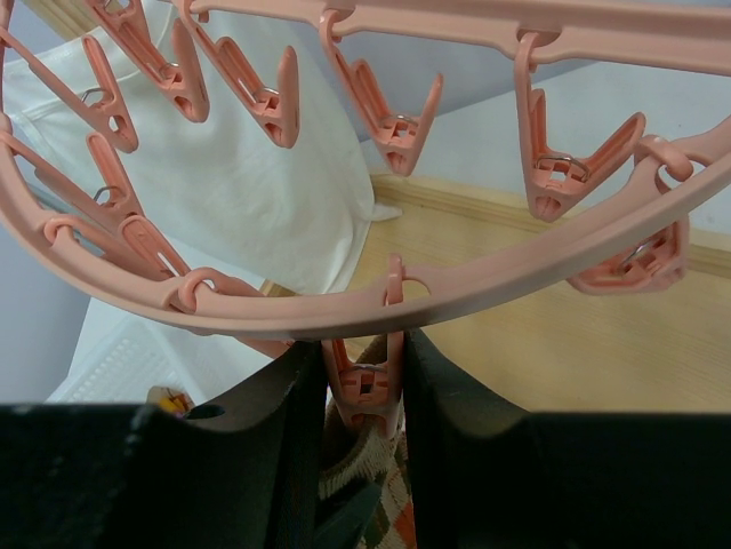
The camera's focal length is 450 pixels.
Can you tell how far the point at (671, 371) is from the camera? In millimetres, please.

392 millimetres

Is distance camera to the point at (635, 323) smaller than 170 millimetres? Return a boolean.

false

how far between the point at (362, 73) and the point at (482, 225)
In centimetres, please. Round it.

40 centimetres

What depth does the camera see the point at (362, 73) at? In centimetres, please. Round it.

16 centimetres

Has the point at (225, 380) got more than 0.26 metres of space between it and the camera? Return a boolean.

true

